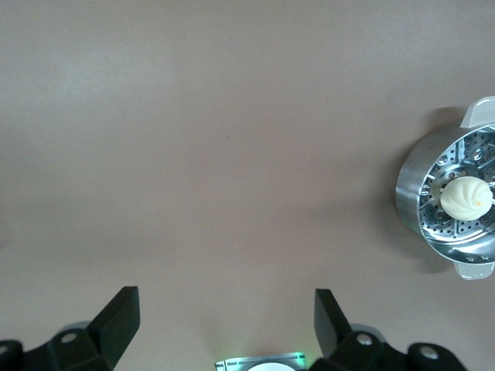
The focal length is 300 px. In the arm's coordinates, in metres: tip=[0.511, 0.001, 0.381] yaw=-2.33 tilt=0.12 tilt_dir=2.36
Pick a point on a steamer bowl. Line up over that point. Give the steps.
Steamer bowl: at (411, 193)
Where the gripper would land: (241, 169)
Gap right in the image: about 0.283 m
Gap up in the image: about -0.035 m
Image right, in the arm's axes = (cos(yaw), sin(yaw)) = (cos(-2.33), sin(-2.33)) = (-0.688, -0.725)
Image up, in the arm's axes = (-sin(yaw), cos(yaw)) = (0.725, -0.688)
Move = gap right * image right + gap up * image up = 0.283 * (-0.688, -0.725) + (-0.035) * (0.725, -0.688) = (-0.220, -0.181) m
Target = tip + move = (0.511, 0.001) + (-0.220, -0.181) = (0.291, -0.180) m
Distance to move = sqrt((-0.220)^2 + (-0.181)^2) = 0.285 m
Lined up before moving (within 0.02 m)? 0.285 >= 0.02, so no
